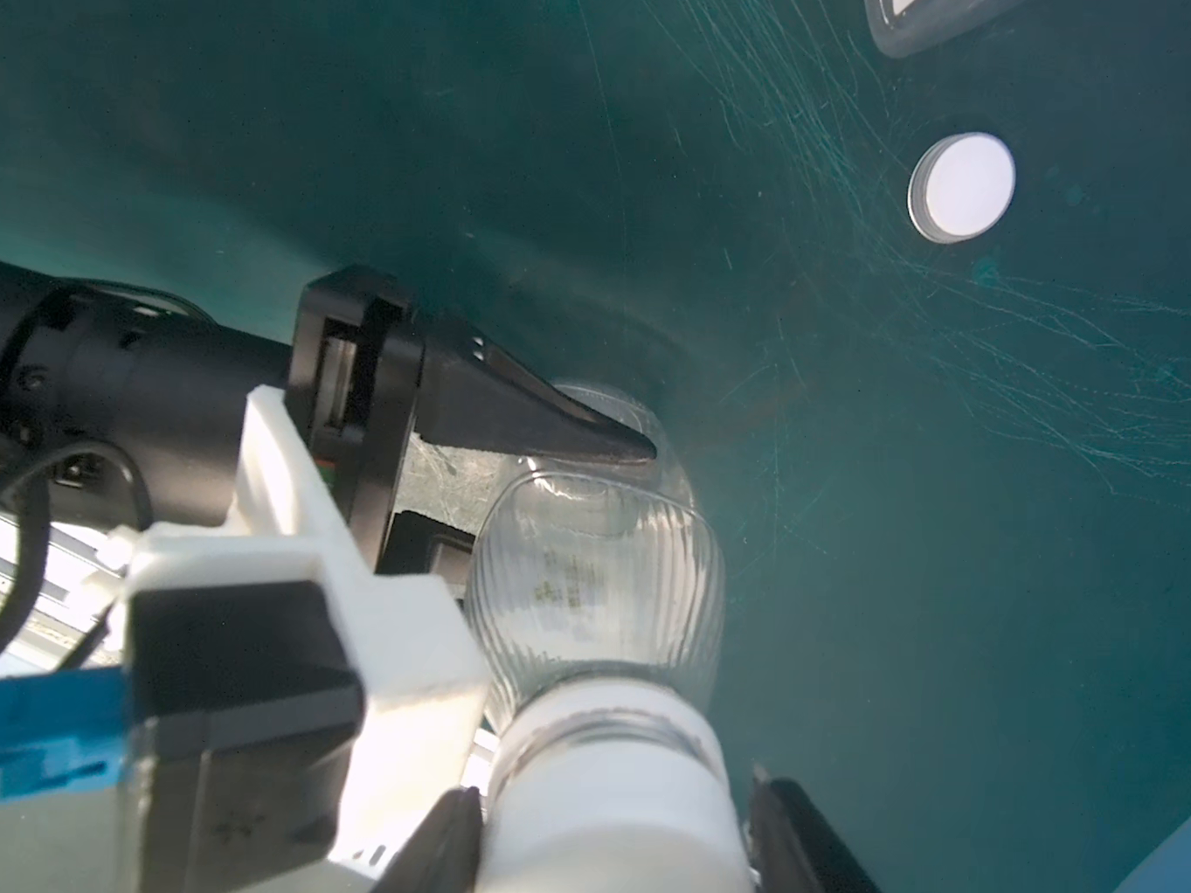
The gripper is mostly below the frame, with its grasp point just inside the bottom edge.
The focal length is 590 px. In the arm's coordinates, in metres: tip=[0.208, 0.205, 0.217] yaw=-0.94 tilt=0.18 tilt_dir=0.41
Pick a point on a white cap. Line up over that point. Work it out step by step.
White cap: at (612, 870)
Where the gripper would land: (606, 469)
Error right in the picture ≈ -0.005 m
Error up in the picture ≈ 0.008 m, ignoring height (the point only appears below the landing spot because of the viewpoint)
Picture right, in the arm's axes = (cos(yaw), sin(yaw)) = (cos(-0.94), sin(-0.94)) = (0.590, -0.808)
Picture up, in the arm's axes = (-sin(yaw), cos(yaw)) = (0.808, 0.590)
Move = error right × picture right + error up × picture up = -0.005 × (0.590, -0.808) + 0.008 × (0.808, 0.590) = (0.004, 0.009) m
New position = tip + move = (0.208, 0.205) + (0.004, 0.009) = (0.212, 0.214) m
Distance to move = √(0.004² + 0.009²) = 0.010 m
Lined up before moving (within 0.02 m)? 0.010 < 0.02, so yes
